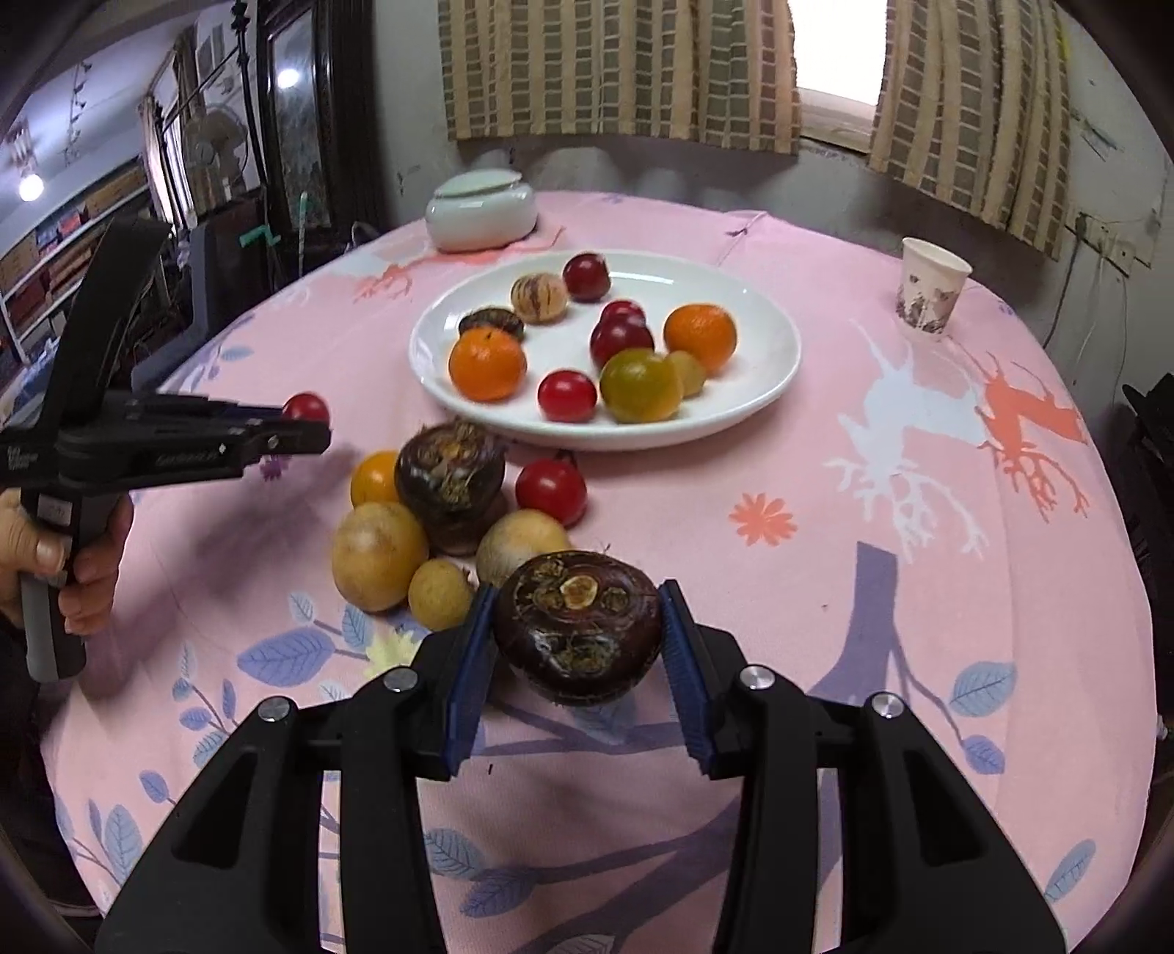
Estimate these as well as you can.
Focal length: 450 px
the dark brown round fruit how wide
(Unit: cm) No need to be exact. Format: JSON
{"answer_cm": 4}

Please tell me the depth of the dark brown round fruit as seen from the camera. (Unit: cm) No need to be exact. Format: JSON
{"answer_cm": 10}

Report the depth value at the white oval plate. (Unit: cm) No need to be exact. Format: JSON
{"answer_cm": 29}

Which is closer to where the photo was taken from, the red tomato or the paper cup? Format: JSON
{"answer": "red tomato"}

